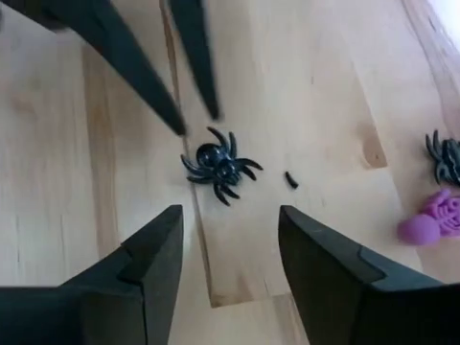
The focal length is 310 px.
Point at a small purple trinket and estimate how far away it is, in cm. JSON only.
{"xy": [445, 218], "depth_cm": 11.9}
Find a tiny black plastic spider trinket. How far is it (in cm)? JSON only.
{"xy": [219, 169], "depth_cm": 13.7}
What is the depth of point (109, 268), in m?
0.064
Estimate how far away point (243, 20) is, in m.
0.159
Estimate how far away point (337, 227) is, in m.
0.131
